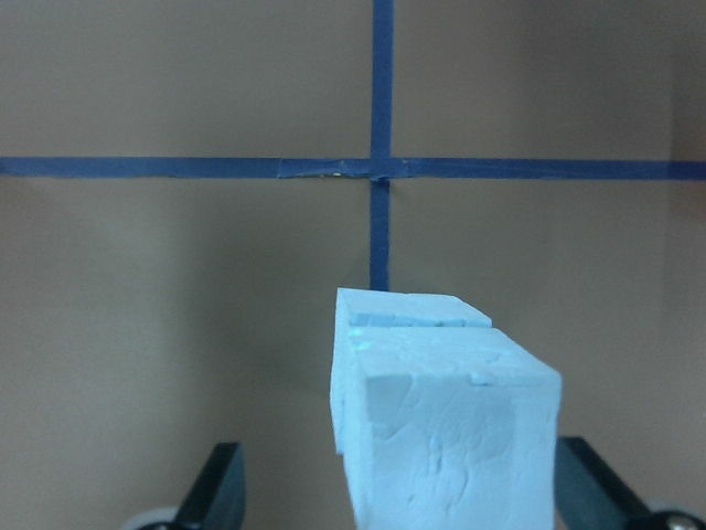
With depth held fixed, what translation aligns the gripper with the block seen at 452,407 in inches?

Adjust 0.6 in right and 0.8 in up.

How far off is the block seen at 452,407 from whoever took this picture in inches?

Depth: 5.7 in.

